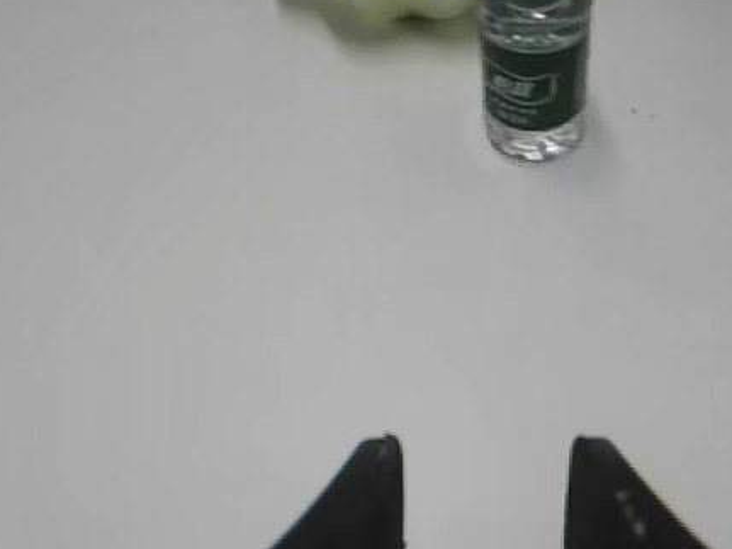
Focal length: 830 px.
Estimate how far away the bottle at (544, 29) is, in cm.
40.8
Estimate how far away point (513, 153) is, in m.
0.467
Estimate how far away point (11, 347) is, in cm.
41.2
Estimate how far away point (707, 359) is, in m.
0.391
